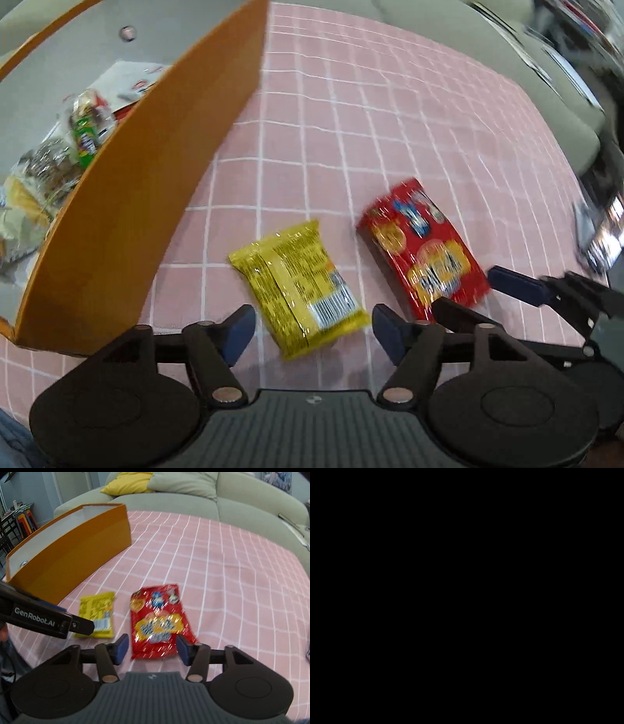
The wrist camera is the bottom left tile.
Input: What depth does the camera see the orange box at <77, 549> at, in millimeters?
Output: 240mm from the camera.
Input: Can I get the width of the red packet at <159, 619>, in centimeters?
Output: 7.8cm, roughly.
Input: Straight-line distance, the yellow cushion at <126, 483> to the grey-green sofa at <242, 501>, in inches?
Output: The distance is about 34.2in.
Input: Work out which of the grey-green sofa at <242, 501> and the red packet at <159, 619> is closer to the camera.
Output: The red packet is closest.
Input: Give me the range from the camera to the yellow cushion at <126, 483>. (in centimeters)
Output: Approximately 74.5cm.
